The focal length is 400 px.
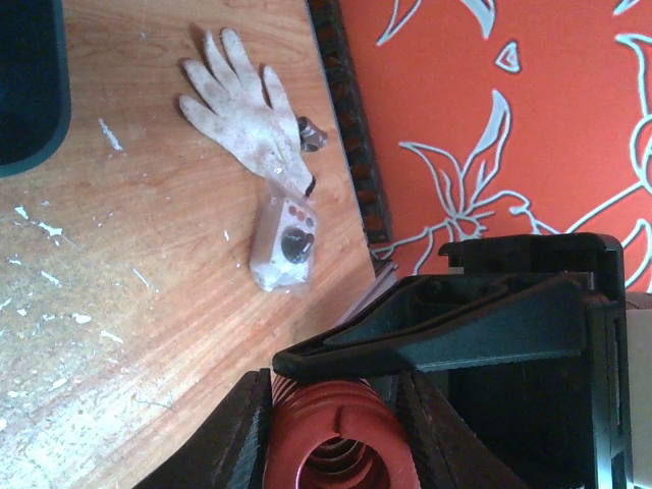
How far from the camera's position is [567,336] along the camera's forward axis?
0.102 metres

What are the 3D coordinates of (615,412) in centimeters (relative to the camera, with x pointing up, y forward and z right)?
(-4.7, 11.2, 8.1)

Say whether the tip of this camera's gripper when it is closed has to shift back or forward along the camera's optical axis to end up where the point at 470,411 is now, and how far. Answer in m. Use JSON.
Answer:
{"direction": "forward", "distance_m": 0.045}

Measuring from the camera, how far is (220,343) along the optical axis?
38.9cm

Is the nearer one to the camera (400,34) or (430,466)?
(430,466)

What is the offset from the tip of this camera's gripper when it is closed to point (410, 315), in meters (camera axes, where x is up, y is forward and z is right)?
(0.011, 0.041, 0.026)

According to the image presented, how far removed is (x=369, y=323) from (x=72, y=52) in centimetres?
32.1

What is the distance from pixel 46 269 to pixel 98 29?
0.641 ft

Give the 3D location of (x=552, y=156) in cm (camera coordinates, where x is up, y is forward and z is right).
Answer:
(13.9, 58.7, 32.7)

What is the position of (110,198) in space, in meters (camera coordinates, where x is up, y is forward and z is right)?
(0.040, 0.310, -0.175)

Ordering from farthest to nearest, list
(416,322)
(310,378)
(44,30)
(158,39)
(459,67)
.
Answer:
1. (459,67)
2. (158,39)
3. (44,30)
4. (416,322)
5. (310,378)

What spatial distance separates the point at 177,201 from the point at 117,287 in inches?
3.78

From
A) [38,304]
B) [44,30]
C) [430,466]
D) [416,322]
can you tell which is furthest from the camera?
[38,304]

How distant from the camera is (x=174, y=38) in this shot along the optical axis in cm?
37.7

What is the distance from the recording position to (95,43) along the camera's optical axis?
12.21 inches

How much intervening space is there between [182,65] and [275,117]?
0.126m

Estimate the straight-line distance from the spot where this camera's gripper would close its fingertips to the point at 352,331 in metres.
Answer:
0.021

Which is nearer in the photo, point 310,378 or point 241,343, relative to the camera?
point 310,378

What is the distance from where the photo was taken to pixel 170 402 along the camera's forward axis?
33.7 cm

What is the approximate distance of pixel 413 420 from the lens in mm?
72

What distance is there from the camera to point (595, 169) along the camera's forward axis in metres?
0.567

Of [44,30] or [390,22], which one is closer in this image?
[44,30]

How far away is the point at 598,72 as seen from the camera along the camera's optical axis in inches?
20.81

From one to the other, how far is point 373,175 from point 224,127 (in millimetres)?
332

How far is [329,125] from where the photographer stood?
61.3cm

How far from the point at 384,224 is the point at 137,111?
1.520ft

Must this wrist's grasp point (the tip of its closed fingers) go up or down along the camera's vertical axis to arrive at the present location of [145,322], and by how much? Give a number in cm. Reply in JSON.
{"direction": "down", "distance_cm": 2.6}
